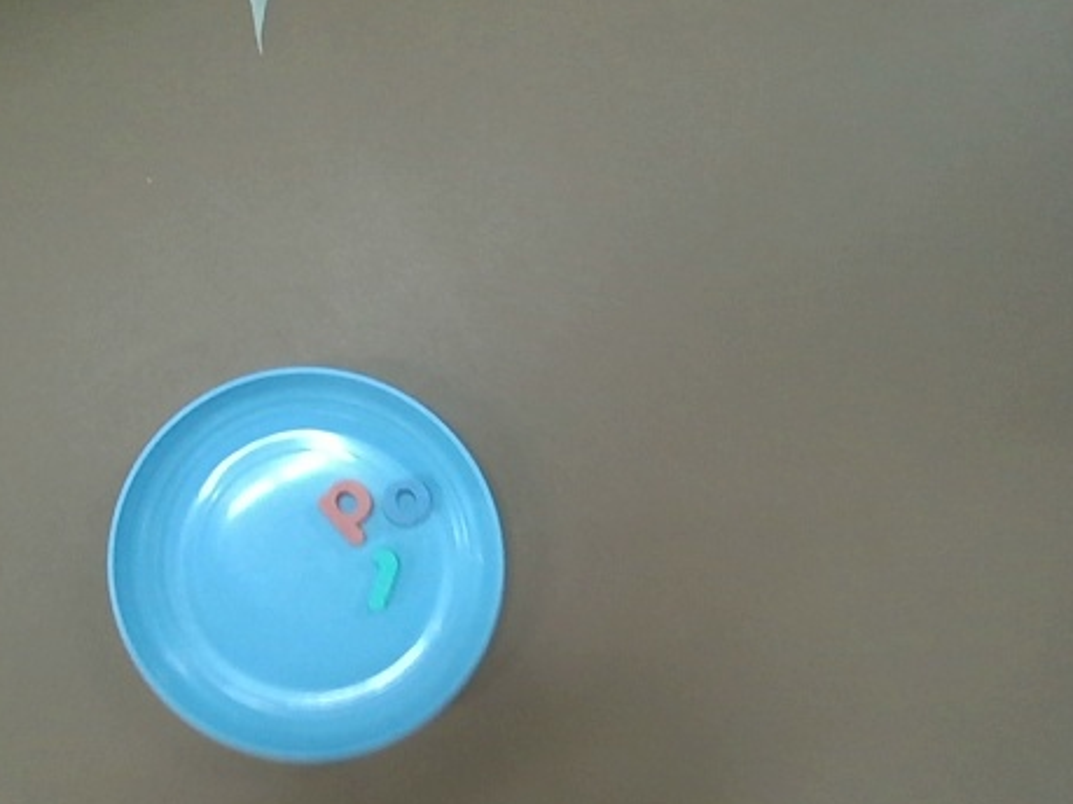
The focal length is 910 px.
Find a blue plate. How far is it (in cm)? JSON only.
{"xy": [307, 534], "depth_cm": 47.1}
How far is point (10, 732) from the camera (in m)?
0.474
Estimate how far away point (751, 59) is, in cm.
47.4
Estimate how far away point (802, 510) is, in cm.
48.5
